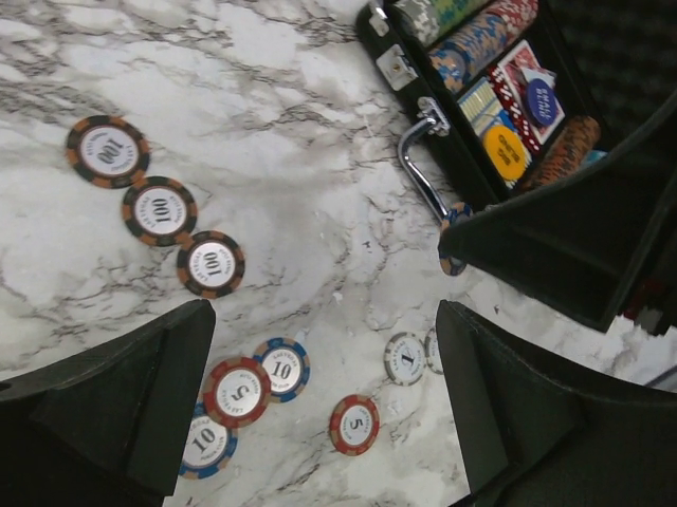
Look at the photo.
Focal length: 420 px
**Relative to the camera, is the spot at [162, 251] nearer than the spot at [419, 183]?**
yep

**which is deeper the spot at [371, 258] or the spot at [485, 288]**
spot at [485, 288]

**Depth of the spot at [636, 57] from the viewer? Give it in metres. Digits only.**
0.408

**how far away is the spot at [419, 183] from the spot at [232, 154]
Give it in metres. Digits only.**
0.152

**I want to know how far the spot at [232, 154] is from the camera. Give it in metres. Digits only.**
0.260

